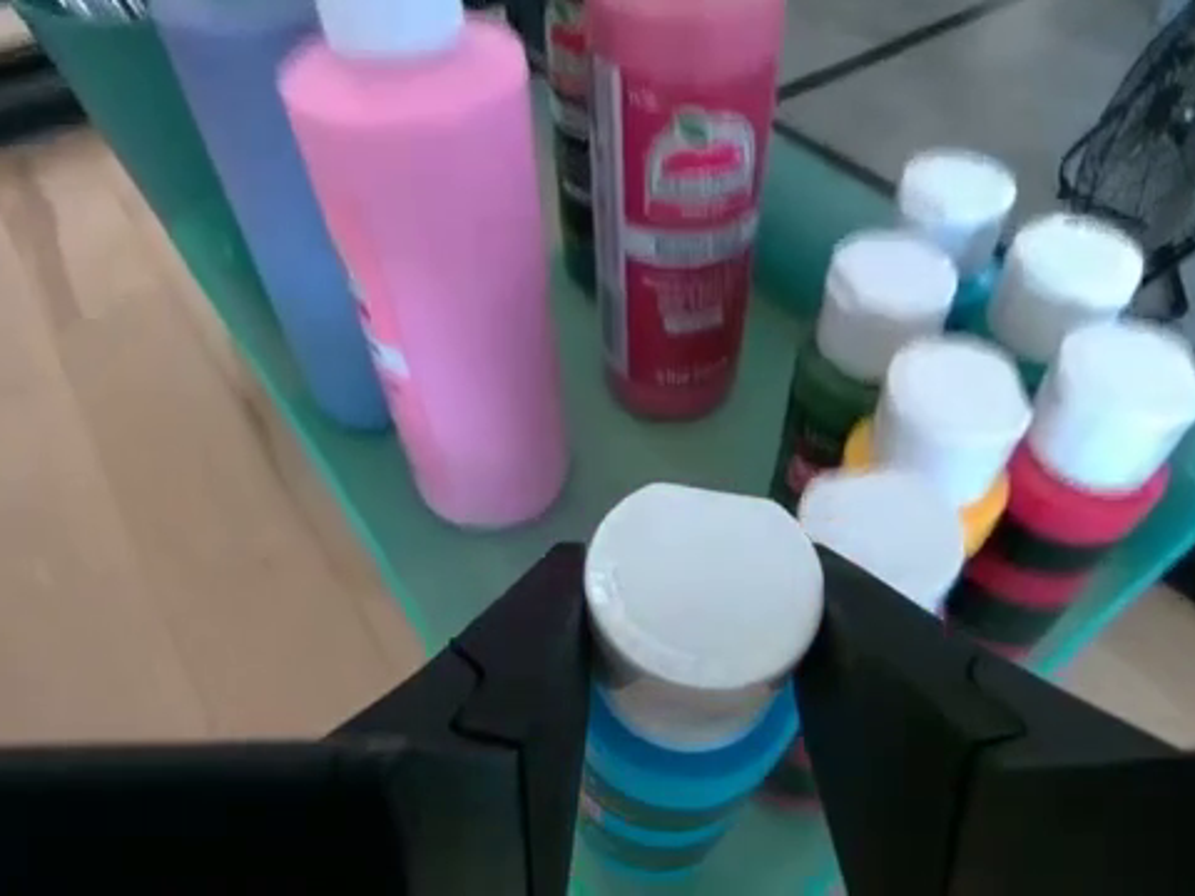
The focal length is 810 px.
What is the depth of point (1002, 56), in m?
2.26
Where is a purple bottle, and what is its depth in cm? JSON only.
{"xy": [265, 175], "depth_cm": 20.3}
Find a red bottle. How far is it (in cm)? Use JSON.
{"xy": [675, 200], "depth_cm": 21.2}
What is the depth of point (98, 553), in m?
0.25
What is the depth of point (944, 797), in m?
0.06
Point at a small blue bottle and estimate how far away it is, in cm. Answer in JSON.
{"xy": [688, 750], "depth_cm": 9.9}
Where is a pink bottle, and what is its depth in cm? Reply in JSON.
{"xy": [439, 277], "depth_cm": 17.4}
